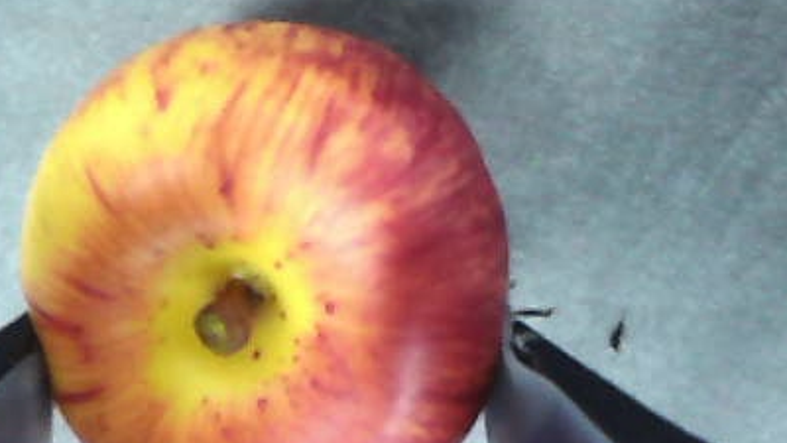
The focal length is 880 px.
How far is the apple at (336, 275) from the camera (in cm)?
11.1
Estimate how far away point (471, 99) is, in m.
0.166
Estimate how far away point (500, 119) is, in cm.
16.6
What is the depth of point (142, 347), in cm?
11.0
